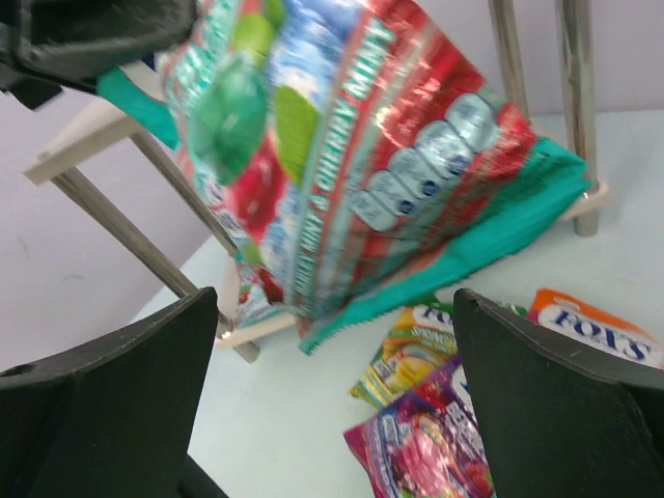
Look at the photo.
<question>Compare the depth of the held bag near (353, 166) and the green-yellow bag near (415, 353); which is closer to the camera?</question>
<answer>The held bag.</answer>
<question>The orange bag near (597, 322) vs the point at (469, 122): is the first one nearer the camera?</question>
<answer>No.</answer>
<question>How far away does the point at (442, 314) sit from the point where this was shot?</question>
<answer>Roughly 45.1 cm.</answer>
<question>What's the z-distance of the point at (121, 431) from the camera?</question>
<answer>Roughly 8.5 cm.</answer>
<question>What depth would a depth sensor at the camera report for the point at (513, 322)?</question>
<answer>Roughly 10.7 cm.</answer>
<question>Between the point at (59, 469) and the point at (137, 283), how much farther out is the latter?</question>
<answer>Roughly 74.9 cm.</answer>
<question>Estimate depth: the point at (209, 466).</question>
<answer>Roughly 47.9 cm.</answer>
